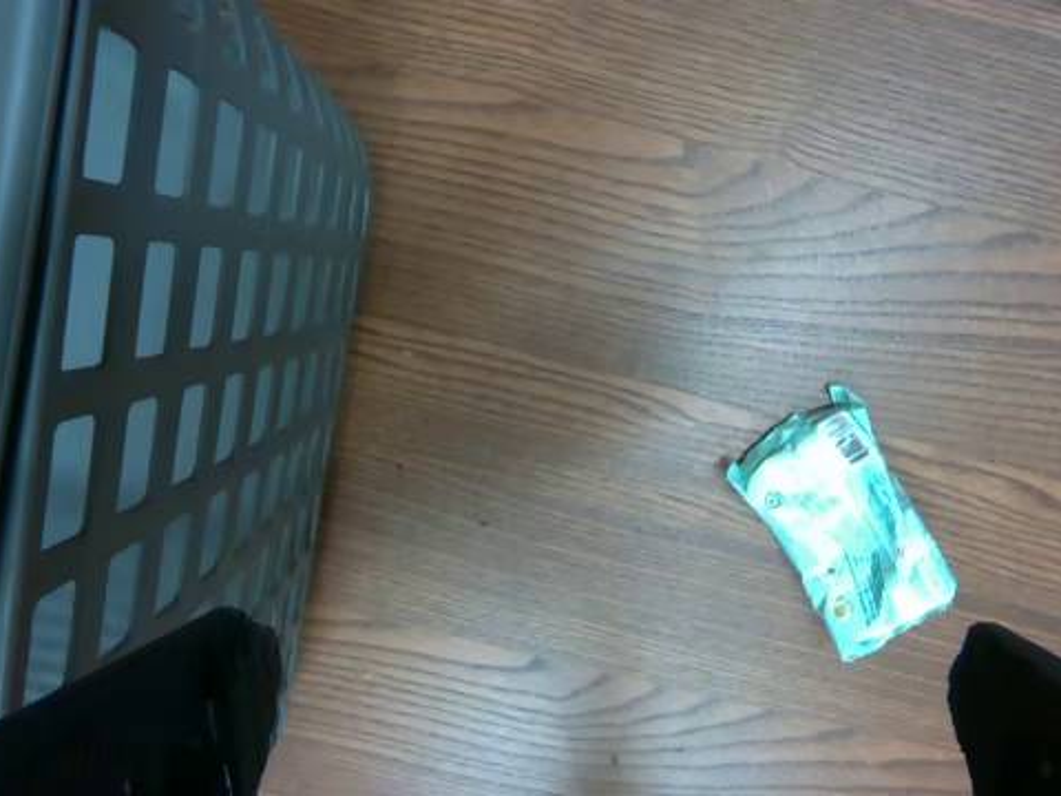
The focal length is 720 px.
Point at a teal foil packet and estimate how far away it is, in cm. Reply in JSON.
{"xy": [810, 476], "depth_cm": 35.7}
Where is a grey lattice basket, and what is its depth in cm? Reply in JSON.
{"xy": [200, 250], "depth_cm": 17.3}
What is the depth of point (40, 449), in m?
0.112
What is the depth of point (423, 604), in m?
0.393
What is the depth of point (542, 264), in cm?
36.7
